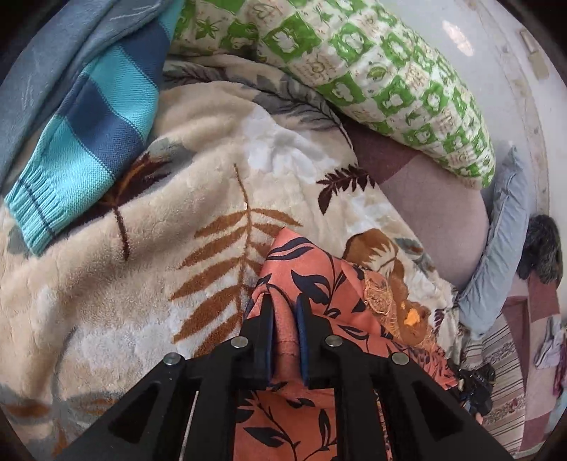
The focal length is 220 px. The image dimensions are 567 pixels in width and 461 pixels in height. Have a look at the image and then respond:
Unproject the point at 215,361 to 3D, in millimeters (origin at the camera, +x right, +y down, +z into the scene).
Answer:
(-23, 40, 64)

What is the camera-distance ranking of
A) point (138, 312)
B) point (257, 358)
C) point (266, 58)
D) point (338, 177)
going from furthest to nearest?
point (338, 177)
point (266, 58)
point (138, 312)
point (257, 358)

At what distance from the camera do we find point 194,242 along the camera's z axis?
0.443ft

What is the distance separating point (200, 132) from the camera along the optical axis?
0.472 feet

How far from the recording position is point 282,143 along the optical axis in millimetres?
199

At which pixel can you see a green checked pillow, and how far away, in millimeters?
(371, 67), 144 millimeters

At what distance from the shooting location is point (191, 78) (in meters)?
0.144

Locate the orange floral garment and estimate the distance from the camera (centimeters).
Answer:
(283, 340), 9.1 centimeters

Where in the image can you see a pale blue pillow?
(496, 254)

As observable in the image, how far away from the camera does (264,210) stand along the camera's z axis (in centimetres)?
17.7

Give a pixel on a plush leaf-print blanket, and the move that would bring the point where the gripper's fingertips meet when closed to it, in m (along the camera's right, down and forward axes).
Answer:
(198, 199), offset (-0.057, -0.065, 0.008)

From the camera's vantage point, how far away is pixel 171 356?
0.210 ft

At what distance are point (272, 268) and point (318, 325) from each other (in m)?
0.058

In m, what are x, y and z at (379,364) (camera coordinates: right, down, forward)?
(0.035, 0.044, 0.065)

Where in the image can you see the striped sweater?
(96, 120)

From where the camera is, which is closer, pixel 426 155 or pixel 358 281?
pixel 358 281

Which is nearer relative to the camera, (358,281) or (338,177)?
(358,281)

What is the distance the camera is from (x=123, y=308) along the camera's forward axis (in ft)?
0.315

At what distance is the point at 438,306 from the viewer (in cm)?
38.4

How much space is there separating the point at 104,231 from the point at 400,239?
1.210 ft

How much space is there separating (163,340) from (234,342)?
0.063 metres

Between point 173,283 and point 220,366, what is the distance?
7.6 cm
